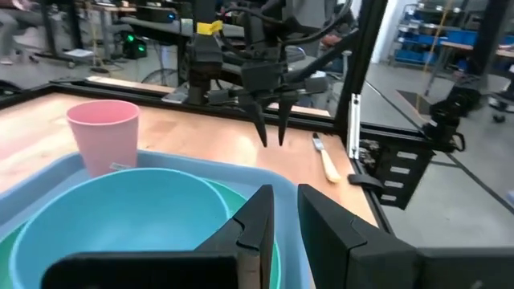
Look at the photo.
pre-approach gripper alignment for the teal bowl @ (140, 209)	Left 13.1 cm / down 9.3 cm
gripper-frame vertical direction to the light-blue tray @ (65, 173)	Down
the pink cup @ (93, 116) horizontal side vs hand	Left
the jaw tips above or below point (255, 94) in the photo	Below
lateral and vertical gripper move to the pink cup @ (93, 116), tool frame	Left 23.9 cm / down 2.6 cm
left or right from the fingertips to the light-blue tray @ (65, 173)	Left
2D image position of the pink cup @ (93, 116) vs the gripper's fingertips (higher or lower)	Higher
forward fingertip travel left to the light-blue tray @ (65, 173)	23.5 cm
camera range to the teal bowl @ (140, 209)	26.3 cm
